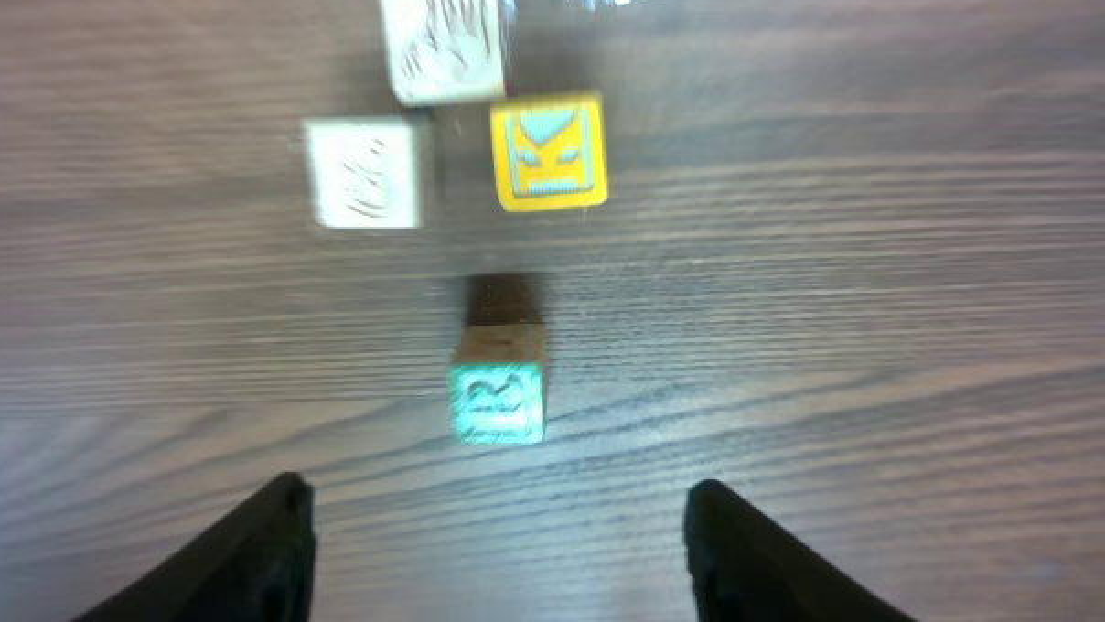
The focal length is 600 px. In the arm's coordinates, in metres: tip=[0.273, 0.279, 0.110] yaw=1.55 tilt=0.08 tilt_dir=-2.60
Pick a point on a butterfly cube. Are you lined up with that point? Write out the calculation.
Butterfly cube: pixel (496, 368)
Going straight down, the gripper lands at: (532, 268)
Offset right in the image ≈ -0.011 m
Offset up in the image ≈ -0.022 m
Image right, in the arm's axes = (cos(yaw), sin(yaw)) = (cos(1.55), sin(1.55)) = (0.021, 1.000)
Image up, in the arm's axes = (-sin(yaw), cos(yaw)) = (-1.000, 0.021)
Move = offset right × image right + offset up × image up = -0.011 × (0.021, 1.000) + (-0.022) × (-1.000, 0.021) = (0.022, -0.011) m
Target = tip + move = (0.273, 0.279) + (0.022, -0.011) = (0.295, 0.268) m
Distance to move = √(0.022² + (-0.011)²) = 0.025 m
Lined up (within 0.02 m)? 0.025 ≥ 0.02, so no
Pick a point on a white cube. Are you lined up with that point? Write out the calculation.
White cube: pixel (366, 149)
Going straight down, the gripper lands at: (532, 268)
Offset right in the image ≈ -0.047 m
Offset up in the image ≈ 0.045 m
Image right, in the arm's axes = (cos(yaw), sin(yaw)) = (cos(1.55), sin(1.55)) = (0.021, 1.000)
Image up, in the arm's axes = (-sin(yaw), cos(yaw)) = (-1.000, 0.021)
Move = offset right × image right + offset up × image up = -0.047 × (0.021, 1.000) + 0.045 × (-1.000, 0.021) = (-0.046, -0.046) m
Target = tip + move = (0.273, 0.279) + (-0.046, -0.046) = (0.227, 0.233) m
Distance to move = √((-0.046)² + (-0.046)²) = 0.065 m
Lined up (within 0.02 m)? 0.065 ≥ 0.02, so no
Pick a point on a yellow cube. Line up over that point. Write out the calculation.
Yellow cube: pixel (546, 128)
Going straight down, the gripper lands at: (532, 268)
Offset right in the image ≈ 0.004 m
Offset up in the image ≈ 0.051 m
Image right, in the arm's axes = (cos(yaw), sin(yaw)) = (cos(1.55), sin(1.55)) = (0.021, 1.000)
Image up, in the arm's axes = (-sin(yaw), cos(yaw)) = (-1.000, 0.021)
Move = offset right × image right + offset up × image up = 0.004 × (0.021, 1.000) + 0.051 × (-1.000, 0.021) = (-0.051, 0.005) m
Target = tip + move = (0.273, 0.279) + (-0.051, 0.005) = (0.222, 0.284) m
Distance to move = √((-0.051)² + 0.005²) = 0.051 m
Already lined up (within 0.02 m)? 0.051 ≥ 0.02, so no
